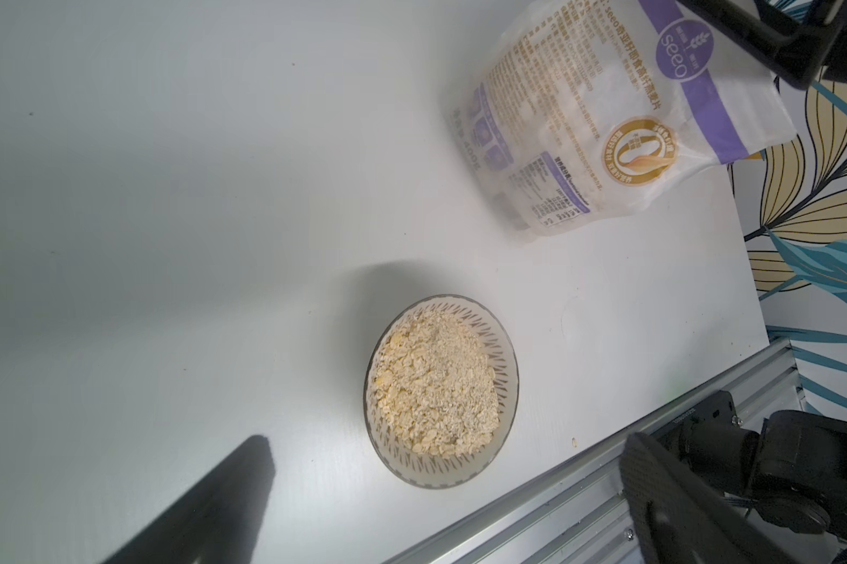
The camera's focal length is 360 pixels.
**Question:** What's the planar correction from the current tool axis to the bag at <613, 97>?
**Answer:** Go 4.2 in right and 2.4 in up.

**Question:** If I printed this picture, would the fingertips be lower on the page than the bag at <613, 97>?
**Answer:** Yes.

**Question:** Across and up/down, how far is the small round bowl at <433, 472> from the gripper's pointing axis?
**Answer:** Go 0.3 in left and 5.6 in down.

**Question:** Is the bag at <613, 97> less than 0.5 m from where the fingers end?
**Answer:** Yes

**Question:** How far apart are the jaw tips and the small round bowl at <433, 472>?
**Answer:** That's about 6.5 in.

